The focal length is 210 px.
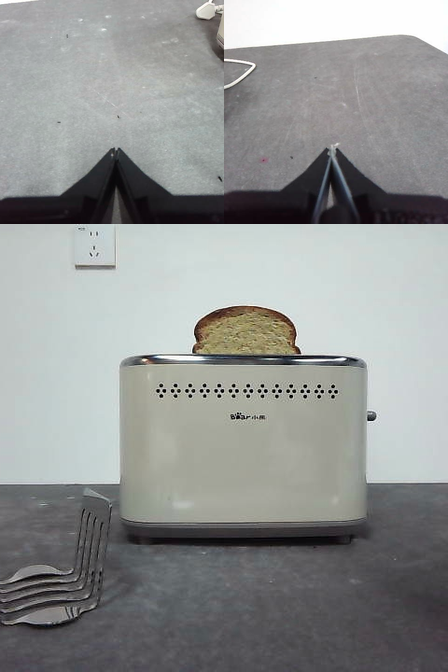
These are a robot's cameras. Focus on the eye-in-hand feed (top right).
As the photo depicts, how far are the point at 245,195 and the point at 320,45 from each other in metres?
0.681

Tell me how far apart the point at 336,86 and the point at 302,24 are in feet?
1.159

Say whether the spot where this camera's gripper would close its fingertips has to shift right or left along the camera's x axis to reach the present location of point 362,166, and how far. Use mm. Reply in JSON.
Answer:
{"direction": "right", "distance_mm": 34}

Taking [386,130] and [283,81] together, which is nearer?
[386,130]

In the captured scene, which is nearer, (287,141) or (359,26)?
(287,141)

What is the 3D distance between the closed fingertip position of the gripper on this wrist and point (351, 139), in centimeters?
17.8

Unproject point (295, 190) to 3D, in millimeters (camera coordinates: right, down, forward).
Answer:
(-15, 29, 78)

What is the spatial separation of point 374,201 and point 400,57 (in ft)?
1.910

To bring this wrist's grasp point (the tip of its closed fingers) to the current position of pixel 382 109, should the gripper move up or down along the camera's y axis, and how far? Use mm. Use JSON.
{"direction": "up", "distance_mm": 31}

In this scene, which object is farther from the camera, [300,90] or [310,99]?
[300,90]

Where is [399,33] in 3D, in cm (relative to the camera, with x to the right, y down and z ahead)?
(23.2, -28.6, 76.9)

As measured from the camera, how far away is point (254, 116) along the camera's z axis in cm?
36.6

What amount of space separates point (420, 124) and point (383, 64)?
0.828 feet

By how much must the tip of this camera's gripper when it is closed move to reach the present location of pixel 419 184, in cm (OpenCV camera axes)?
(9.7, 5.8, 11.1)

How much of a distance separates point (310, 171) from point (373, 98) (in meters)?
0.325

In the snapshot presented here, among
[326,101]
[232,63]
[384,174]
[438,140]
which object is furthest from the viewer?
[232,63]

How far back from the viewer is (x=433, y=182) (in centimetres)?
24.7

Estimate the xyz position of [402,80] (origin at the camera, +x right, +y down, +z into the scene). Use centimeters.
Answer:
(14.6, -7.0, 46.6)

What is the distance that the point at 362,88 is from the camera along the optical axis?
441mm

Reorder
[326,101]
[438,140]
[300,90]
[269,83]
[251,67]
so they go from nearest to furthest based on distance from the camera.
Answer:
[438,140]
[326,101]
[300,90]
[269,83]
[251,67]

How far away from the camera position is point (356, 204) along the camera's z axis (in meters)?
0.070

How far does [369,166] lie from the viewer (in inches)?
10.51

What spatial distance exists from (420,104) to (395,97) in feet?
0.148

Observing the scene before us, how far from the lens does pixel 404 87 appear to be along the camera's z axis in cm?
43.8

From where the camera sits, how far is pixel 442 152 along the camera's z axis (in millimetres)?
286

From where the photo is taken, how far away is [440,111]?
0.366 m

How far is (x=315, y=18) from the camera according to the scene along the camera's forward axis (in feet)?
2.263
